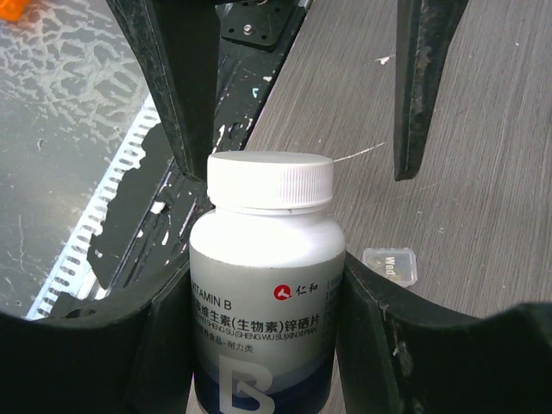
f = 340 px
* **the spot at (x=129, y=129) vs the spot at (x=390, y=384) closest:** the spot at (x=390, y=384)
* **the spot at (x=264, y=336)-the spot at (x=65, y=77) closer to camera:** the spot at (x=264, y=336)
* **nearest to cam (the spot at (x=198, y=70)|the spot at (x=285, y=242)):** the spot at (x=285, y=242)
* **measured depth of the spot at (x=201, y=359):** 104 mm
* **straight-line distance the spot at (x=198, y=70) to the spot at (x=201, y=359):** 96 mm
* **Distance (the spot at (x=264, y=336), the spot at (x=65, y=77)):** 436 mm
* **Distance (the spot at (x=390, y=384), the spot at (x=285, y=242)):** 41 mm
